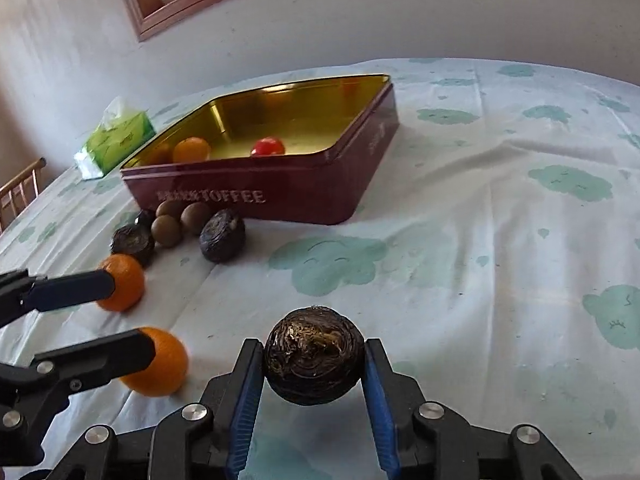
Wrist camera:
With the small orange at (165, 373) as reference, camera depth of the red tomato at (267, 145): farther.
For the dark fruit at (312, 353) to get to the small orange at (165, 373), it must be dragged across the image to the left.
Horizontal move in the image needed to bring the red tomato at (267, 145) to the small orange at (165, 373): left.
the depth move for the red tomato at (267, 145) to reach the dark fruit at (312, 353), relative to the camera, is closer
Considering only the image's vertical axis, the way the small orange at (165, 373) lies from the red tomato at (267, 145) is down.
